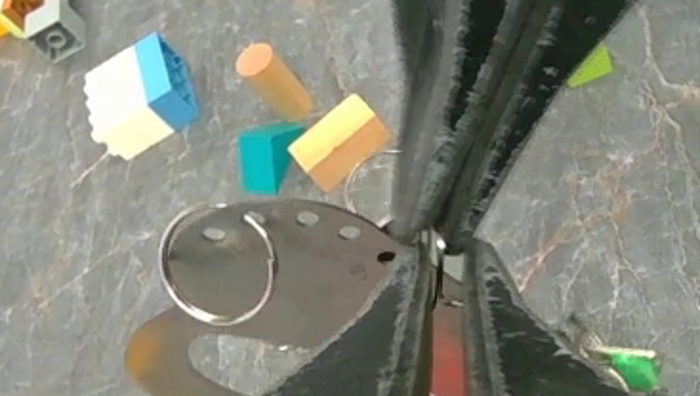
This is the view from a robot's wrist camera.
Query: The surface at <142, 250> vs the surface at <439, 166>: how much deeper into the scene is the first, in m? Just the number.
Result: 0.388
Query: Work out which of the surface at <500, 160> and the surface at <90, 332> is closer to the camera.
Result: surface at <500, 160>
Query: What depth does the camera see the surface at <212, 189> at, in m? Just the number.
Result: 0.519
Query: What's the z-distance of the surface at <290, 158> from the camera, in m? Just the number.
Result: 0.501
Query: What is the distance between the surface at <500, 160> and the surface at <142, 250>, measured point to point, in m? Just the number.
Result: 0.417
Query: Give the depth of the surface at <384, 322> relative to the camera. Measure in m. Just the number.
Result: 0.106
